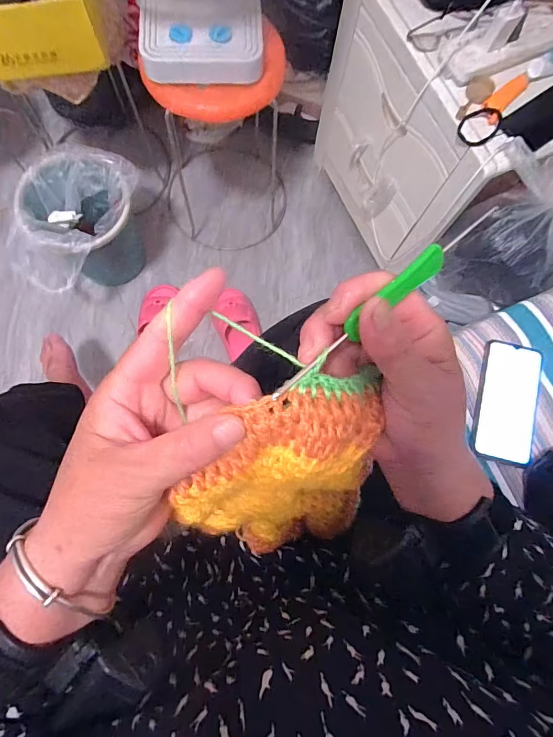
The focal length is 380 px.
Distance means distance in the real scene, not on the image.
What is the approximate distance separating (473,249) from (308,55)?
72.3 cm

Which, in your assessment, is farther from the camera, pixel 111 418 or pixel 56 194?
pixel 56 194

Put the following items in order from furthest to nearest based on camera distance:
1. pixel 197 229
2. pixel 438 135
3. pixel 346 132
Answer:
pixel 197 229, pixel 346 132, pixel 438 135

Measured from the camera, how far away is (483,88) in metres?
0.725

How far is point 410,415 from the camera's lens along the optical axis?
191mm

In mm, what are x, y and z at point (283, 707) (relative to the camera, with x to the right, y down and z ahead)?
(3, 160, 177)

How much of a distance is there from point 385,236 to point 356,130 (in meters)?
0.265

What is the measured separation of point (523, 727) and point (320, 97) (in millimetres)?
1306

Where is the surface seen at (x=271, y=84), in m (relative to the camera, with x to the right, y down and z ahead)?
(-0.011, -0.569, 0.783)

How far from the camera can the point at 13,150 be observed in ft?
4.018

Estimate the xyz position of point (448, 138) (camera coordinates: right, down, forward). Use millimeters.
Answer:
(319, -426, 722)

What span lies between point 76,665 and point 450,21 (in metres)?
1.078

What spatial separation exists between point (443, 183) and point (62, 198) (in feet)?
2.842

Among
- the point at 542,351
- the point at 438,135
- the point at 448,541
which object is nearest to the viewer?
the point at 448,541

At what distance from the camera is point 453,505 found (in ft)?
0.731

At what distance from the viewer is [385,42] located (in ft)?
2.596

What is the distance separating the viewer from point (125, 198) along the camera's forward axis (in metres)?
0.886

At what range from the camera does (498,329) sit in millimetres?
558

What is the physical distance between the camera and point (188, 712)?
179 mm

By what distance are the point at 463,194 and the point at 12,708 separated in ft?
2.886

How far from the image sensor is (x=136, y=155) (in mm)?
1234

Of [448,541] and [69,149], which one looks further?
[69,149]

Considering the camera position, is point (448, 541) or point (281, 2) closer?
point (448, 541)
